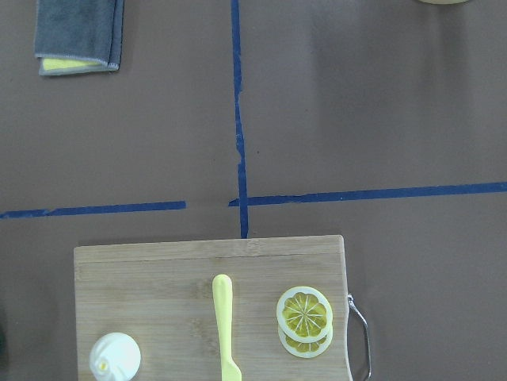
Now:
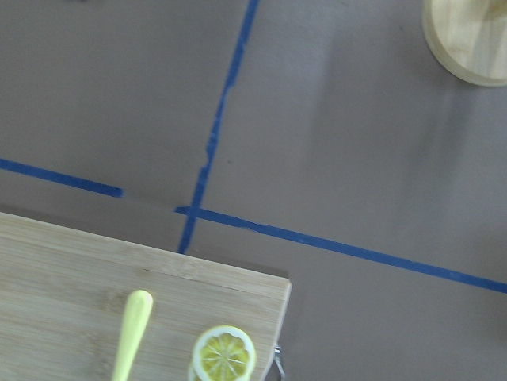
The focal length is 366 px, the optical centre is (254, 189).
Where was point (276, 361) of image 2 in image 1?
[353, 308]
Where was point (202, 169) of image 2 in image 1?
[239, 165]
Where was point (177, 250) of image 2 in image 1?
[240, 236]
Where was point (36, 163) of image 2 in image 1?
[121, 202]
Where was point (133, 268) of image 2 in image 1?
[210, 259]
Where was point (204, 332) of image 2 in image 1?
[281, 296]
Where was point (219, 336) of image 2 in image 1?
[294, 297]
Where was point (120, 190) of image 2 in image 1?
[183, 202]
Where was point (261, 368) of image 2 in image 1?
[341, 318]
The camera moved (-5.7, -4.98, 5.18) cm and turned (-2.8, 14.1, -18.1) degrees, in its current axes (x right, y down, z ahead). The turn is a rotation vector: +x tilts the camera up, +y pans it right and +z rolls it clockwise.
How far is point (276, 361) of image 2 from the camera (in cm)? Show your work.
Match in image 1: (353, 308)
Lens distortion: small
Without the rotation = (353, 308) rotated by (2.8, -14.1, 18.1) degrees = (224, 296)
Parallax in y = 296 - 361 = -65 px
Pixels from centre = 296 - 189 = 107 px
Depth = (focal length * move down - pixels from centre * move ahead) / parallax = (366 * (-4.98) - 107 * 5.18) / (-65) = (-1822.68 - 554.26) / (-65) = -2376.94 / (-65) = 36.6 cm
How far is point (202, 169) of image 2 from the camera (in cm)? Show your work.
Match in image 1: (239, 165)
Lens distortion: small
Without the rotation = (239, 165) rotated by (2.8, -14.1, 18.1) degrees = (159, 128)
Parallax in x = 159 - 202 = -43 px
Pixels from centre = 159 - 254 = -95 px
Depth = (focal length * move right - pixels from centre * move ahead) / parallax = (366 * (-5.7) - (-95) * 5.18) / (-43) = (-2086.2 - (-492.1)) / (-43) = -1594.1 / (-43) = 37.1 cm
